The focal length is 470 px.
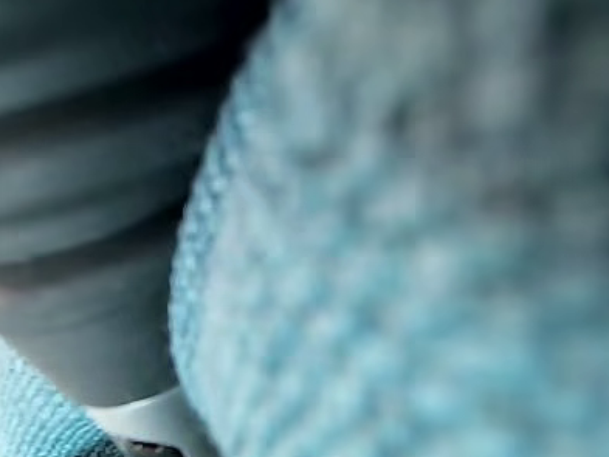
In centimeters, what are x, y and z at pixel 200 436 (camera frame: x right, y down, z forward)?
(-1.9, 3.8, 8.3)

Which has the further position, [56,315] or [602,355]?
[56,315]

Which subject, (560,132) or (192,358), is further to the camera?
(192,358)

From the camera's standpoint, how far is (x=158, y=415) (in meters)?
0.081

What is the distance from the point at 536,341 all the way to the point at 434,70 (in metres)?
0.026

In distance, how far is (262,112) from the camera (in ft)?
0.184

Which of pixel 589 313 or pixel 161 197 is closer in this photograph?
pixel 589 313

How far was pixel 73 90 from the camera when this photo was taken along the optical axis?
5.3 cm

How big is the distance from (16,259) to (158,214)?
0.062ft

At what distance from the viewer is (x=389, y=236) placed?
4.7 centimetres

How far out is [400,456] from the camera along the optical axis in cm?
4.9

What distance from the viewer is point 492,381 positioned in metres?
0.043

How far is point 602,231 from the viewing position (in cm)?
3.8

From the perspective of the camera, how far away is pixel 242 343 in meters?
0.061

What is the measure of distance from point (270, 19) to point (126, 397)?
6.5 cm

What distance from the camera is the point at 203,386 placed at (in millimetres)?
69

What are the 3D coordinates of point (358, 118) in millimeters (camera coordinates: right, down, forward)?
(5, -11, 48)

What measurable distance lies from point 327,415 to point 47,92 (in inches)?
1.91

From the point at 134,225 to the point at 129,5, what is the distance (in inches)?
1.16

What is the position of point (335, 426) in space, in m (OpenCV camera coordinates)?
(0.004, 0.024, 0.054)

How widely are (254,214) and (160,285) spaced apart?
2.0 cm
